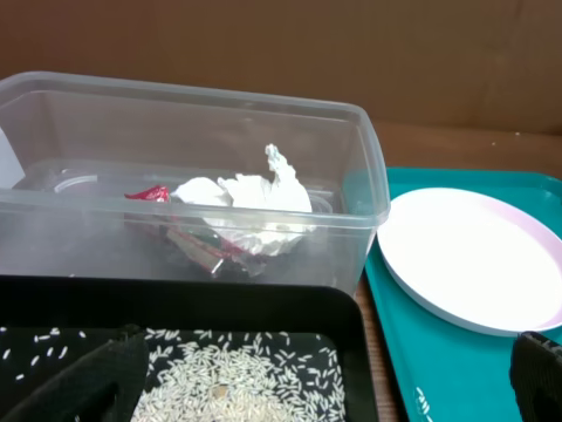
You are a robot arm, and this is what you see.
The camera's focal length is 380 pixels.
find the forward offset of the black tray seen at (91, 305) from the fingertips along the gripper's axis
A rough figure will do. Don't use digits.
one hundred twenty-four millimetres

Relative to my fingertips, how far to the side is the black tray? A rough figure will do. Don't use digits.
left by one hundred fifty-seven millimetres

